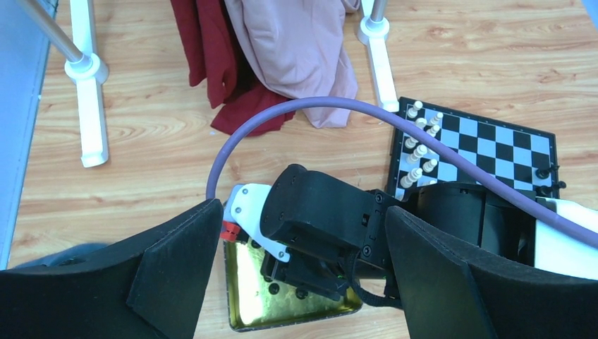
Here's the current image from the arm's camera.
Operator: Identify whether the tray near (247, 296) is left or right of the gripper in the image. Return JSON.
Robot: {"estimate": "left"}
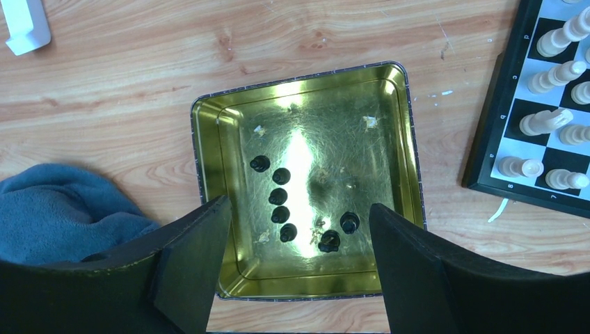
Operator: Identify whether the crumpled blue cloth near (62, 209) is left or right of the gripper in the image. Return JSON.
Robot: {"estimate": "left"}
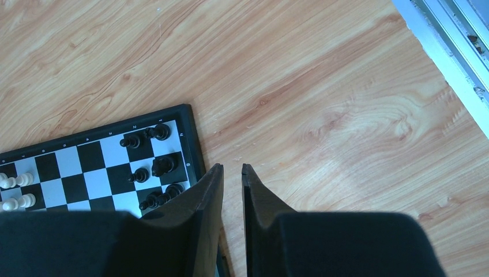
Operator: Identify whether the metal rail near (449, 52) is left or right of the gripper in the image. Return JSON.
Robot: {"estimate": "right"}
